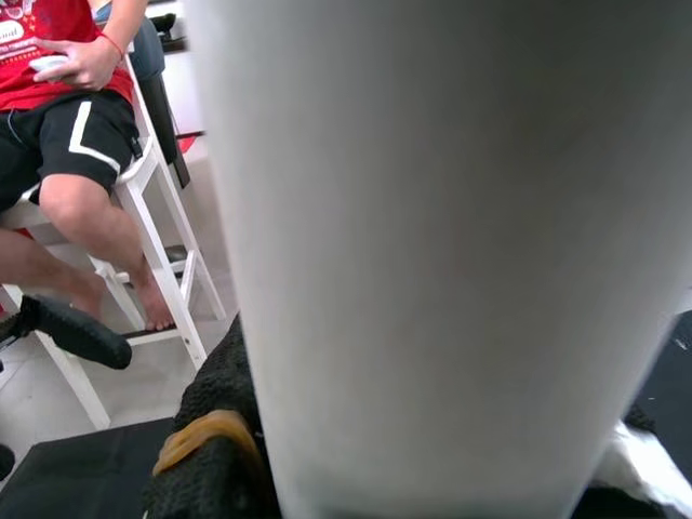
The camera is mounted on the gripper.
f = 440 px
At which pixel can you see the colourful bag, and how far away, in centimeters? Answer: Can't see any colourful bag
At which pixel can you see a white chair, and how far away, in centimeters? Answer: (163, 270), 101.2 cm
